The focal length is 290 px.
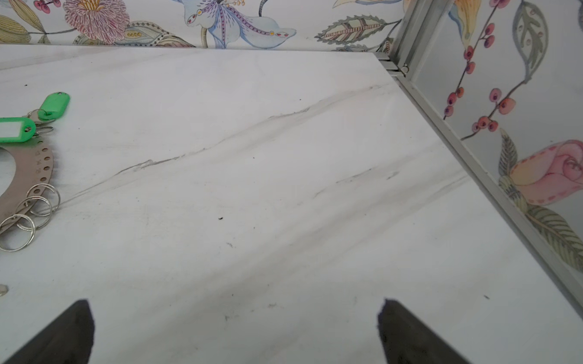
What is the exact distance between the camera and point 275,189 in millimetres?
245

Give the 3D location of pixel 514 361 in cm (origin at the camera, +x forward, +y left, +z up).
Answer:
(19.9, -11.9, -9.2)

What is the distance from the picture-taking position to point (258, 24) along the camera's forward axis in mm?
418

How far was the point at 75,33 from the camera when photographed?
365 mm

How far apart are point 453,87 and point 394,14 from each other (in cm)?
13.3

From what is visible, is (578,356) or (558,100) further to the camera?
(558,100)

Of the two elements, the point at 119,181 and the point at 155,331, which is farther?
the point at 119,181

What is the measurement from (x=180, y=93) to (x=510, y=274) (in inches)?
12.50

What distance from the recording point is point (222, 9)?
391 mm

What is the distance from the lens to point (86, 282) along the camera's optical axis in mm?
167

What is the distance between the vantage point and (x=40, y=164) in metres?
0.204

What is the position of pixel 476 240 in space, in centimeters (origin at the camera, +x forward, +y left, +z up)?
(25.0, -13.1, -3.8)

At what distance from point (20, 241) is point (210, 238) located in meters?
0.131

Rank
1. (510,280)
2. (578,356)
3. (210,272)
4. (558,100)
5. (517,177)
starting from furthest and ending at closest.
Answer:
(517,177), (558,100), (510,280), (578,356), (210,272)

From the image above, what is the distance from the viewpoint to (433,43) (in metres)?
0.449

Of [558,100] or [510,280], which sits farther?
[558,100]

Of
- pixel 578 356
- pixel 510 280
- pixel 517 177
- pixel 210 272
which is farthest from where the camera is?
pixel 517 177

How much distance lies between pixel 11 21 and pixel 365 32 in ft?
1.746

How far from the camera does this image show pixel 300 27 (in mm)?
435

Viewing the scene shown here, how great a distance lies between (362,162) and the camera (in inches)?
11.20

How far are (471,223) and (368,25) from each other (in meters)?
0.322

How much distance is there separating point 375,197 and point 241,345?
0.496ft

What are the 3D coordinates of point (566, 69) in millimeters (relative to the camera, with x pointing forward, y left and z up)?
(302, -236, 95)
